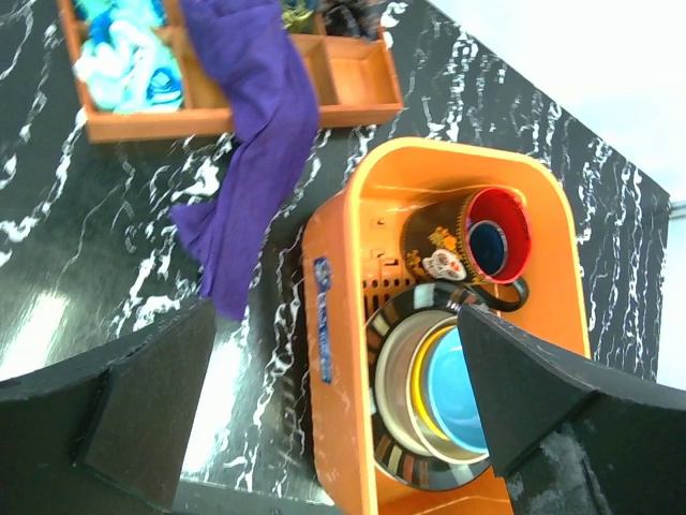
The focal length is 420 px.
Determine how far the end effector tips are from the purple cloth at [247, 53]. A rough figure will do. 0.33 m in a straight line.
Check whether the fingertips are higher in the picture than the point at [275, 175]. No.
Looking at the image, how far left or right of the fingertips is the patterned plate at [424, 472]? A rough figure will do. It comes to 0.09 m right.
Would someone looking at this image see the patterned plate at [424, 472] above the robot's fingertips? No.
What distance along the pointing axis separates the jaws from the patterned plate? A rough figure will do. About 0.03 m along the axis.
